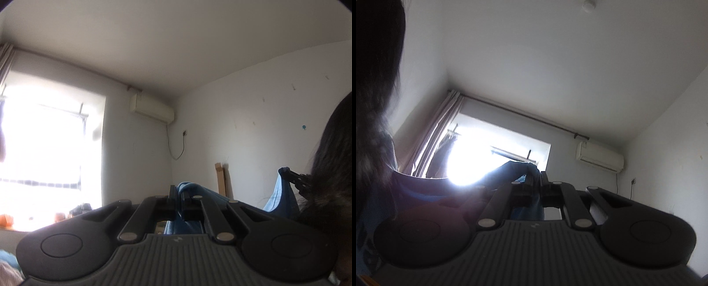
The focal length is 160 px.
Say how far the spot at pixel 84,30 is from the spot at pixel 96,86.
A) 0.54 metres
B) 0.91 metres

B) 0.91 metres

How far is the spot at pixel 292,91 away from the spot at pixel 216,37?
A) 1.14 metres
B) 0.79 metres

A) 1.14 metres

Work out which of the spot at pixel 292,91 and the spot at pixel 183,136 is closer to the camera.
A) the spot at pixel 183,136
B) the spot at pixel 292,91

B) the spot at pixel 292,91

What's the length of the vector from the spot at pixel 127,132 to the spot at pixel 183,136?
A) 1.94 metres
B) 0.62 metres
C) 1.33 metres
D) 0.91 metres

D) 0.91 metres

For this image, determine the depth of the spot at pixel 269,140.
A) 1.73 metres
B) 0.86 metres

A) 1.73 metres

